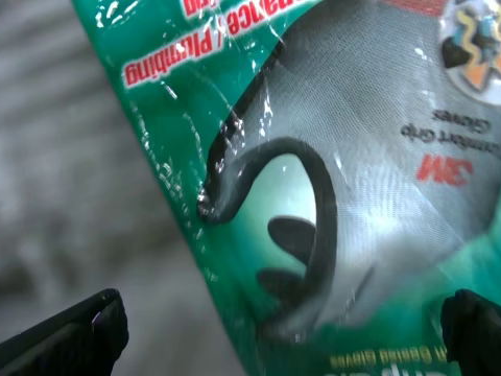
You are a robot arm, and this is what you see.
What is the remaining forward travel for the fingers to reach the green packet, in metres?

0.017 metres.

How far should you strafe to line up with the green packet?
[a] 0.025 metres left [b] 0.025 metres right

b

How far is the green packet displaced vertically from the end effector's aim, in the end effector frame?
[a] 0.045 metres up [b] 0.045 metres down

a

